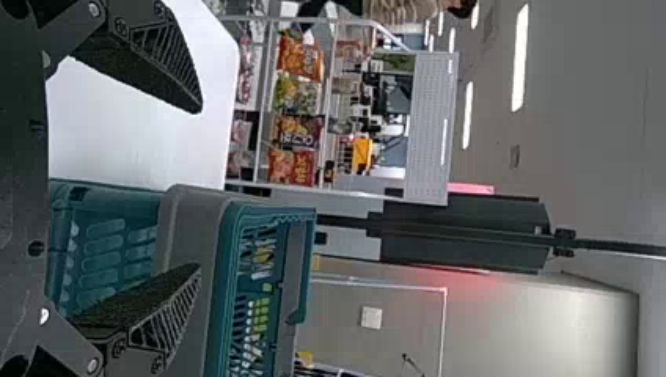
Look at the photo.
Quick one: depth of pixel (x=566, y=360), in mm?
About 2014 mm from the camera.
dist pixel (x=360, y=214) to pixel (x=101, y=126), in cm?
Somewhere around 193.1 cm.
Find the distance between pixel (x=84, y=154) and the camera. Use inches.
Roughly 15.8 in from the viewpoint.
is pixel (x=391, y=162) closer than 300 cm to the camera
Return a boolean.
false
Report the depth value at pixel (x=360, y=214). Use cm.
227.8 cm from the camera.
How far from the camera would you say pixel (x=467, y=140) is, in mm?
Roughly 5741 mm.
